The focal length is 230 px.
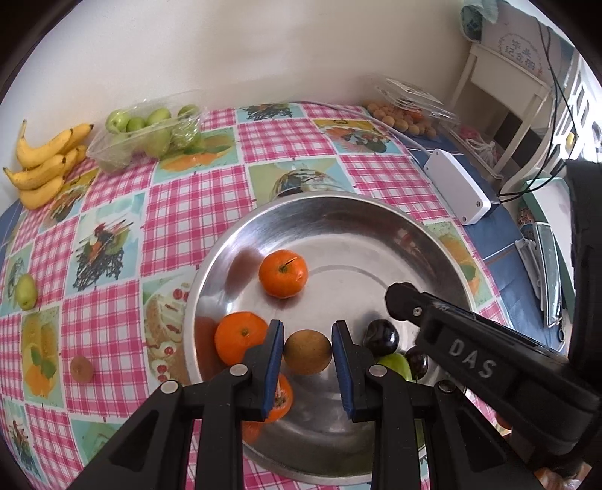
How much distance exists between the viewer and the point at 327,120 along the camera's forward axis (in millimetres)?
346

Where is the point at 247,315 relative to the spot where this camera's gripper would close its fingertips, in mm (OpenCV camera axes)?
(-38, -2, 17)

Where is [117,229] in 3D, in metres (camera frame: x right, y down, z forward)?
(-0.215, -0.041, 0.198)

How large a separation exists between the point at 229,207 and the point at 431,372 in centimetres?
25.1

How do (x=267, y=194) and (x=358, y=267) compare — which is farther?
(x=267, y=194)

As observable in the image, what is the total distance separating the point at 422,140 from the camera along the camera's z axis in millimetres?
369

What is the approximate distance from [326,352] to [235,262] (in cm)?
10.4

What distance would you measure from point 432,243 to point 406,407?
180mm

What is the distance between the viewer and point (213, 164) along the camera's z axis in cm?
25.3

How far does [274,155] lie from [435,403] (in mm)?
294

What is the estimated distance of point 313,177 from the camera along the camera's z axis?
0.855ft

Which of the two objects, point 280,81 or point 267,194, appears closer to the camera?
point 267,194

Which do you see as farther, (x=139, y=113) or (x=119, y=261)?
(x=139, y=113)

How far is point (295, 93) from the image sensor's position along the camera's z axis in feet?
1.167

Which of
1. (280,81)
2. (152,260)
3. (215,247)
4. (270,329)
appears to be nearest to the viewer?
(270,329)

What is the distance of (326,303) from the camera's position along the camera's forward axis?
0.190 m

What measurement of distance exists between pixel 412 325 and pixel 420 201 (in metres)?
0.170

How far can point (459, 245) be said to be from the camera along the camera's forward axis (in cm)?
24.3

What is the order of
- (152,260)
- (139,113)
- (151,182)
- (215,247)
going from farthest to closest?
(139,113) → (151,182) → (152,260) → (215,247)

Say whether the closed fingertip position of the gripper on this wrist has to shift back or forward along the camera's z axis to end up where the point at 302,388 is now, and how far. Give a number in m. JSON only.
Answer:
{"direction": "forward", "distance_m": 0.025}

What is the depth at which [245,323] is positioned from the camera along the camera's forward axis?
0.142m

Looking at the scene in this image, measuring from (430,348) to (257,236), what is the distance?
15.4cm

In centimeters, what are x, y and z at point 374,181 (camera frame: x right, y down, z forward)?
(8.8, -10.7, 27.3)

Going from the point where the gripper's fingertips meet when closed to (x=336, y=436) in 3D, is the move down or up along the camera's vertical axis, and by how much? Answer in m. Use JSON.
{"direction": "down", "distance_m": 0.092}

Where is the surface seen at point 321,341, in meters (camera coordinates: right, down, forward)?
(0.008, 0.039, 0.114)

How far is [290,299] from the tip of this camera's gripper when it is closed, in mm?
58

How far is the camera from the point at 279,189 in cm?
24.5
